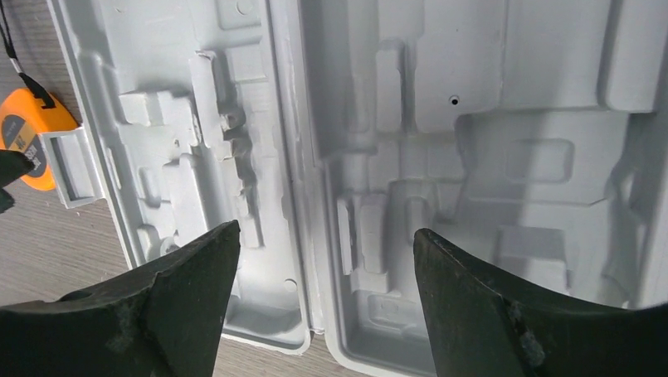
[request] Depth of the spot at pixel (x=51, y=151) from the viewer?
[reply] 0.213 metres.
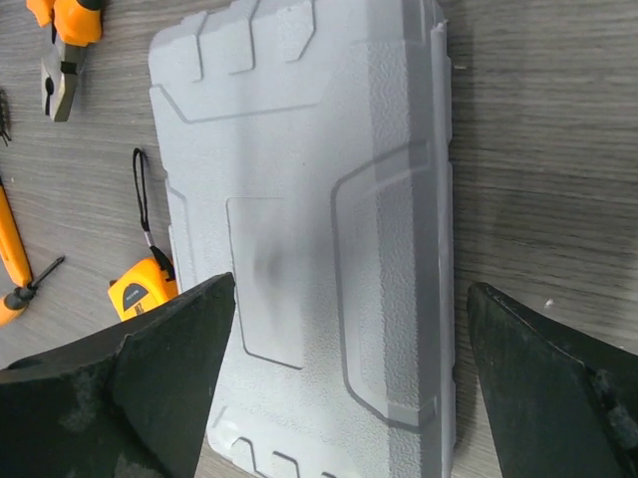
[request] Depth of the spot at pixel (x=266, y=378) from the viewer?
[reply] 0.175 metres.
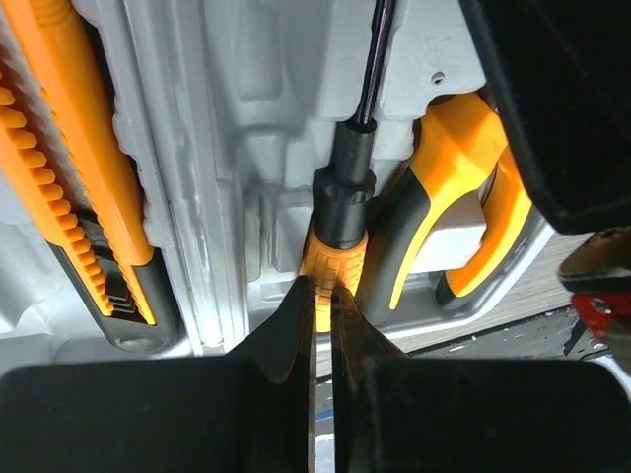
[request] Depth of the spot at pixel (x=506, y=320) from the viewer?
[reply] 0.268 metres.
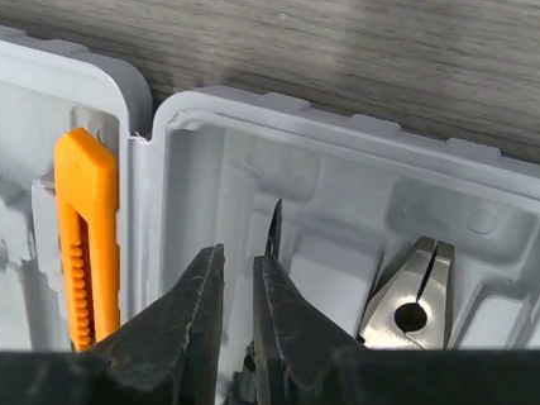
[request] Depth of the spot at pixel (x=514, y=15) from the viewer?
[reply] 0.134 metres.
